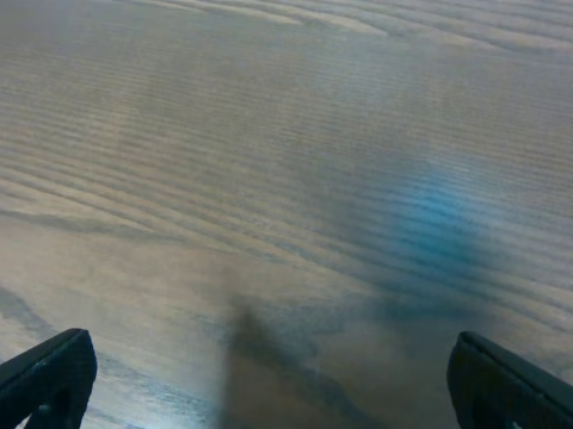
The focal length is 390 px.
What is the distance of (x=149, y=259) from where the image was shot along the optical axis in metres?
0.198

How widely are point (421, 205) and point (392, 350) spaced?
0.254 ft

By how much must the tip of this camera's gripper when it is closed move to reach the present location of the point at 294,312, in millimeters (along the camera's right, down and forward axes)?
(9, 12, 88)

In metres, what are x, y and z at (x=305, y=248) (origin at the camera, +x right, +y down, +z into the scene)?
(0.009, 0.017, 0.198)

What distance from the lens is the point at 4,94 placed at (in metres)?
0.260

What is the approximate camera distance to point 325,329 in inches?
7.04

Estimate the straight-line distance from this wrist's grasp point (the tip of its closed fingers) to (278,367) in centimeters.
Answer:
8.4

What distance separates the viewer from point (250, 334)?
17.9cm

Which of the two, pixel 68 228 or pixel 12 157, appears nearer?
pixel 68 228

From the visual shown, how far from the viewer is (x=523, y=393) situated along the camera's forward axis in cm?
7.0

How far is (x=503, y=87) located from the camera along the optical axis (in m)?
0.244

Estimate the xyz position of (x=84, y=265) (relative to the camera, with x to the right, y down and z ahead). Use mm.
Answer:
(-106, 27, 198)

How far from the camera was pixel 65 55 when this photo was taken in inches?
10.86

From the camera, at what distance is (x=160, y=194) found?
8.51 inches

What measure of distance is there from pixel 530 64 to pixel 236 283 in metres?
0.230

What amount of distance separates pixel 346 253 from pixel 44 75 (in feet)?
0.806

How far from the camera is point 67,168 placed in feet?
0.747

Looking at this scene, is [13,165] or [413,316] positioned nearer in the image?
[413,316]

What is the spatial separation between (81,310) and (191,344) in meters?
0.060

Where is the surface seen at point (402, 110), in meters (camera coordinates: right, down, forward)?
(0.070, -0.063, 0.238)

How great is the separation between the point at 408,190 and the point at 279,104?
0.096 m

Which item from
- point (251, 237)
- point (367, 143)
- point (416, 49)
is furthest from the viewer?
point (416, 49)

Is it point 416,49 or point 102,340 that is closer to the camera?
point 102,340

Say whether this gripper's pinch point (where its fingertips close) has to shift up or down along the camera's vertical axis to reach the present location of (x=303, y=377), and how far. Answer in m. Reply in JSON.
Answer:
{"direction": "down", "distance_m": 0.037}

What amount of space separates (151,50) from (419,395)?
27.1 cm

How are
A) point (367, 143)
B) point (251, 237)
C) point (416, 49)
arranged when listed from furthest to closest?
point (416, 49)
point (367, 143)
point (251, 237)

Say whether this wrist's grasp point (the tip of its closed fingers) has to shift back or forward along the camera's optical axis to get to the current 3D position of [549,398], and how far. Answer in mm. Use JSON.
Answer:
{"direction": "back", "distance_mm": 30}
